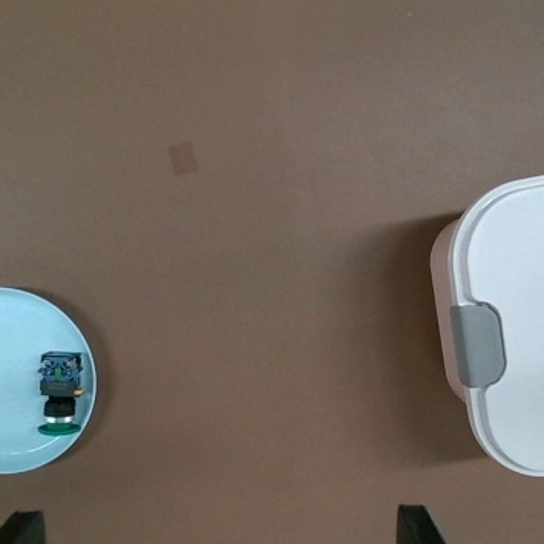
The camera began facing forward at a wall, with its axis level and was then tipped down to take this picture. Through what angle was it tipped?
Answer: 86 deg.
